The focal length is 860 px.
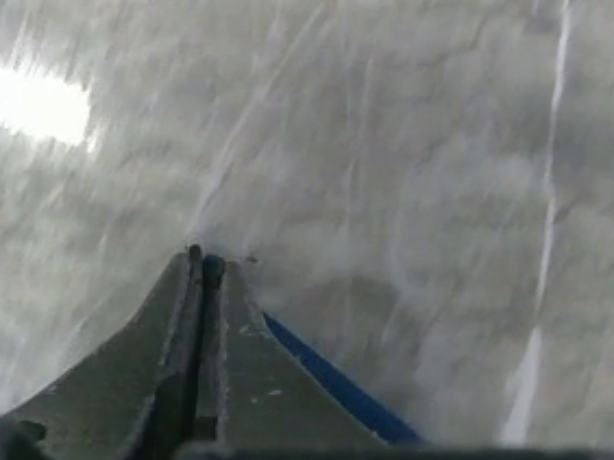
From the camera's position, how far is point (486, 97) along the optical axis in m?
0.159

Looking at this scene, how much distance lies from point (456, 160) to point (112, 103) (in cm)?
6.4

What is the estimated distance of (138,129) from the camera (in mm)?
149

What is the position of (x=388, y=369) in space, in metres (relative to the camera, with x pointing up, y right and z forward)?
(-0.026, 0.015, 0.162)

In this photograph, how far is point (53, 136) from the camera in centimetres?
14.7

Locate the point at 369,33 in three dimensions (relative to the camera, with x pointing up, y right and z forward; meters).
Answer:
(0.036, 0.011, 0.154)

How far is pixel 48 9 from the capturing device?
14.4 cm

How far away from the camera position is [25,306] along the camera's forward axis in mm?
150

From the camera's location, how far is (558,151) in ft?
0.532

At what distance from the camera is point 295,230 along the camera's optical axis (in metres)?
0.156

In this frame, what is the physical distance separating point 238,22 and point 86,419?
0.090m

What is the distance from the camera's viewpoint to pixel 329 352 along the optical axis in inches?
6.28

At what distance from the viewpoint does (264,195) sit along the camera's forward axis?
154 millimetres

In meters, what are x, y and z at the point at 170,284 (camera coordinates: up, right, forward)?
(-0.008, -0.021, 0.128)

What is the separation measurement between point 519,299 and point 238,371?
0.085m

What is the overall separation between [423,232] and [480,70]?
31 mm

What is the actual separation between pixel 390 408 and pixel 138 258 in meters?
0.055

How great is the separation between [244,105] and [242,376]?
0.070 m
